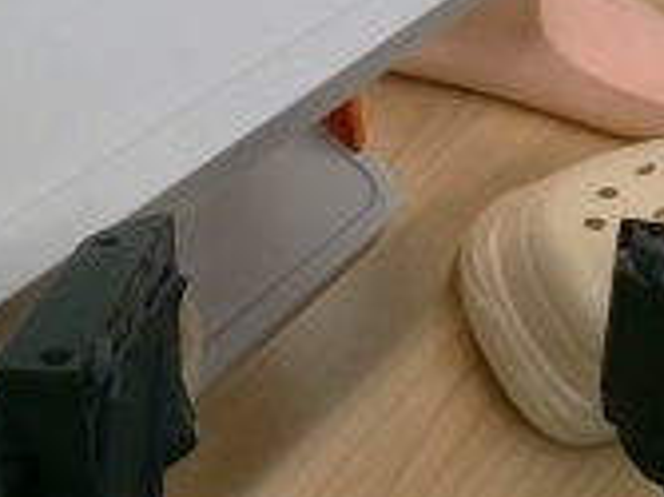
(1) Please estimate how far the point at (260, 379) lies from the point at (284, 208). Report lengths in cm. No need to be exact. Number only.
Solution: 7
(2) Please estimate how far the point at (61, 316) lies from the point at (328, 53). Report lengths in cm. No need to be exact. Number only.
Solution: 8
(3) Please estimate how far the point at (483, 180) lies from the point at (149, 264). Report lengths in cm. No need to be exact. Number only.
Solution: 32
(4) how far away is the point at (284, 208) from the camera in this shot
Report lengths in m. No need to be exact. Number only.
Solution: 0.34
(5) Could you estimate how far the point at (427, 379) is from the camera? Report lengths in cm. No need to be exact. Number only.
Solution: 33
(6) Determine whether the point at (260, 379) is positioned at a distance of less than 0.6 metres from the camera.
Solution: yes
